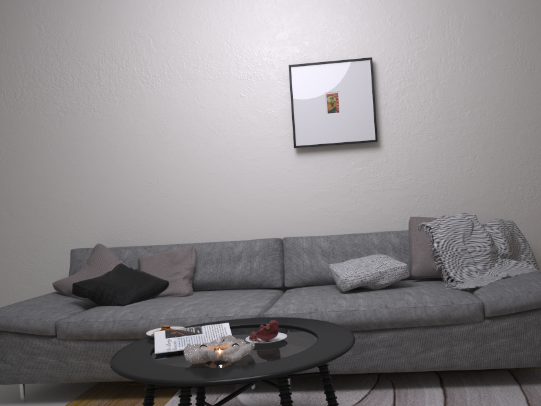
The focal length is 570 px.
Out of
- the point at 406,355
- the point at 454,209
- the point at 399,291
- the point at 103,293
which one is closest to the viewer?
the point at 406,355

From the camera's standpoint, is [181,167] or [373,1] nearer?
[373,1]

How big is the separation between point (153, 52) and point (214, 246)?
1504 millimetres

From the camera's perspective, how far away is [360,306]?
9.40 ft

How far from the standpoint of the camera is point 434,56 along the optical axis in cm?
385

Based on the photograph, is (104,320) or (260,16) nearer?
(104,320)

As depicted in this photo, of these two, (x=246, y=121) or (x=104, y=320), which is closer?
(x=104, y=320)

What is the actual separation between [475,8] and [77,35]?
2.84 meters

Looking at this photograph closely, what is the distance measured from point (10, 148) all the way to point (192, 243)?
166 centimetres

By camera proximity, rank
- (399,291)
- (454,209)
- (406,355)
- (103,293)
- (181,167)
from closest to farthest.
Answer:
(406,355)
(399,291)
(103,293)
(454,209)
(181,167)

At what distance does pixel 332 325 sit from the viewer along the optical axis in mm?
2442

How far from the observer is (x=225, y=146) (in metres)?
4.11

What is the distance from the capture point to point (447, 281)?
3.20 metres

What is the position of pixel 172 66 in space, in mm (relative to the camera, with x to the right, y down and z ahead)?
(-700, -979, 4170)

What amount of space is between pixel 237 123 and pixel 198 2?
91cm

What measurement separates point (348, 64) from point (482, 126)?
39.5 inches

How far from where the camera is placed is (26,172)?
4.37 m

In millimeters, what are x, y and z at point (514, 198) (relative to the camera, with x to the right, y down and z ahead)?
(1648, -33, 3773)

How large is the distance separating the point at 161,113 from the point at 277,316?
6.42 feet

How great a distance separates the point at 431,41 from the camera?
3.85 meters

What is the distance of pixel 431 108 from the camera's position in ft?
12.7

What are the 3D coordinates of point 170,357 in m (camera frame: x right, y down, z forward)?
(-0.37, 0.58, 2.18)

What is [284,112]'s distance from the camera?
4034 millimetres
